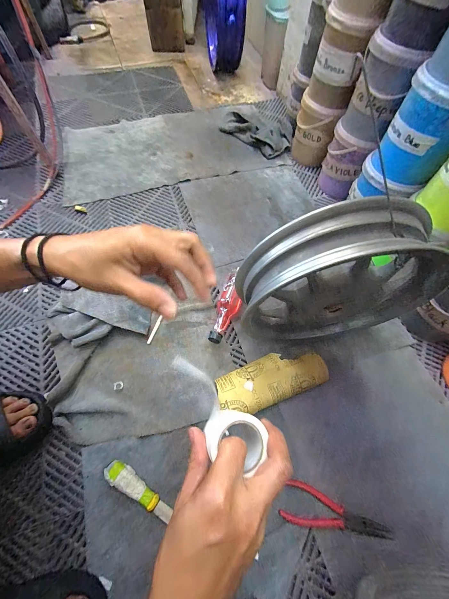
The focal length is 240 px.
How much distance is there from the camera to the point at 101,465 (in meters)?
0.427

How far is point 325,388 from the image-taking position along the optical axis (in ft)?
1.665

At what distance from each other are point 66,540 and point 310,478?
1.425ft

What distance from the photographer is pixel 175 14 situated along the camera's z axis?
3.996ft

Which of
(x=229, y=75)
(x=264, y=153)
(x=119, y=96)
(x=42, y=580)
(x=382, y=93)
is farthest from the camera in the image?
(x=229, y=75)

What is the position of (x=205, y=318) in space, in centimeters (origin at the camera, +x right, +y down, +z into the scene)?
(-4.5, 5.0, 57.7)

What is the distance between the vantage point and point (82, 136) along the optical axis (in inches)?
34.96

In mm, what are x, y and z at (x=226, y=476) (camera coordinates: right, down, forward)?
(2, 138, 178)

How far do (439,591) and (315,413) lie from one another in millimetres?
297

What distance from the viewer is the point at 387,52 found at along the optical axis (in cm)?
56.0

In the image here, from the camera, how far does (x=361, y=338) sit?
566mm

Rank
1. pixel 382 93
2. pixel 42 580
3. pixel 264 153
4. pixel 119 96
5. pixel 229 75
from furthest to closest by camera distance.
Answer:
pixel 229 75 → pixel 119 96 → pixel 264 153 → pixel 382 93 → pixel 42 580

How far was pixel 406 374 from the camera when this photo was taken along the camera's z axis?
53.5 cm

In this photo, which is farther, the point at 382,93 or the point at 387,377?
the point at 382,93

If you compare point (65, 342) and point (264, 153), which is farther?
point (264, 153)

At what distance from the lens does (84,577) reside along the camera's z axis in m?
0.350

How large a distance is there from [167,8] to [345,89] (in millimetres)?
1078

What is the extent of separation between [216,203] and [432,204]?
0.508 m

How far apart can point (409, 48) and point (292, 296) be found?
0.579m

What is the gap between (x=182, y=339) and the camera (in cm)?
55.1

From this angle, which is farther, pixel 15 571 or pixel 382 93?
pixel 382 93

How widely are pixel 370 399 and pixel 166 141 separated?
1010mm

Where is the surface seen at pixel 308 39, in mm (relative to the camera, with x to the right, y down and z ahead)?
(250, -770, 777)
